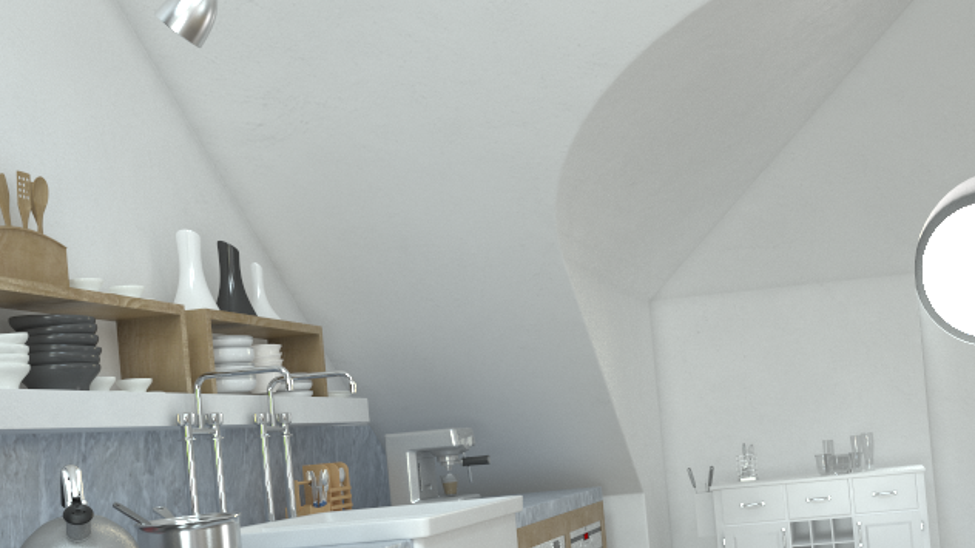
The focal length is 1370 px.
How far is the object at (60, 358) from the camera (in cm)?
354.1
